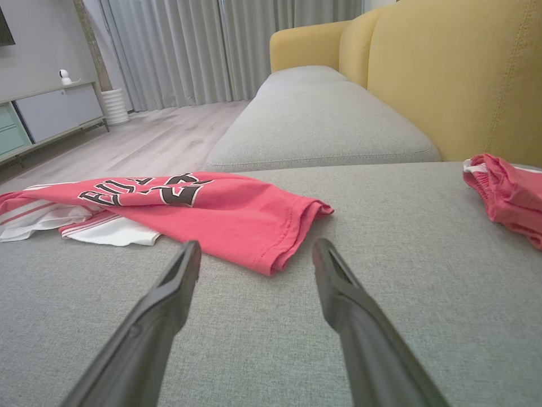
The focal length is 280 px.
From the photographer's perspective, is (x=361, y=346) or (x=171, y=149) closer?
(x=361, y=346)

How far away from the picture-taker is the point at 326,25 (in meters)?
2.60

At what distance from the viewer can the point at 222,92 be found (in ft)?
12.33

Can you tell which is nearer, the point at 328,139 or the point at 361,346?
the point at 361,346

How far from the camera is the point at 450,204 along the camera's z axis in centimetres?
32.7

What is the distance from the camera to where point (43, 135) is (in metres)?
2.12

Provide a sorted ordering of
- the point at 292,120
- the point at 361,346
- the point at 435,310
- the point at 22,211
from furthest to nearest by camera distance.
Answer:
the point at 292,120
the point at 22,211
the point at 435,310
the point at 361,346

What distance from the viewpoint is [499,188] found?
263 millimetres

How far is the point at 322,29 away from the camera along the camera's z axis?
2.55 m

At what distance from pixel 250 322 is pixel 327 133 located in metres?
0.57

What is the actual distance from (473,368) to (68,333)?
0.975ft

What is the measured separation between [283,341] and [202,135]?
7.547 feet

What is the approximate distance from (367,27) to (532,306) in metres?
1.69

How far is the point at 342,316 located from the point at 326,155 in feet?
1.89

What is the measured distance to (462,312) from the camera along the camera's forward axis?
202 mm

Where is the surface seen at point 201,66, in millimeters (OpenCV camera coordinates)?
(-888, -1747, 3630)

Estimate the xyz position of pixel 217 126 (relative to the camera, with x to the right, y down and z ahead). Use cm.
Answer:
(-48.8, -69.8, 256.0)

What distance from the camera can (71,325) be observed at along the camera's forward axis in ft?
0.71

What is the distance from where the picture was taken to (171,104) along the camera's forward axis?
3.88m

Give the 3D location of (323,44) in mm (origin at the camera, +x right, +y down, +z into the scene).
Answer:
(453, -1393, 2570)

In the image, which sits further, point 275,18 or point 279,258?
point 275,18

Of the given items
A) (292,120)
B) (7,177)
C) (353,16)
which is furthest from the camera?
(353,16)

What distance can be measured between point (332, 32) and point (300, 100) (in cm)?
190.6
